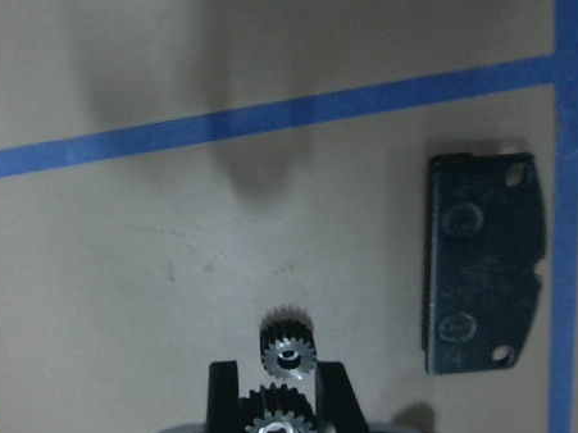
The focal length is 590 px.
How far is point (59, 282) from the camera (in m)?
0.21
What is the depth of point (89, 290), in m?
0.21
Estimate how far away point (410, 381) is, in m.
0.23
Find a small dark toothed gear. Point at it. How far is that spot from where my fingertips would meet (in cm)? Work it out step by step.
Where the fingertips would meet: at (276, 398), depth ≈ 16.0 cm
Small dark toothed gear: at (287, 343), depth ≈ 21.0 cm
Forward = object depth − fingertip depth = 21.0 − 16.0 = 5.0 cm
Right of the fingertips ≈ 0.8 cm
Down from the fingertips ≈ -0.1 cm
Straight-line distance = √(forward² + right² + down²) = √(5.0² + 0.8² + (-0.1)²) = 5.1 cm
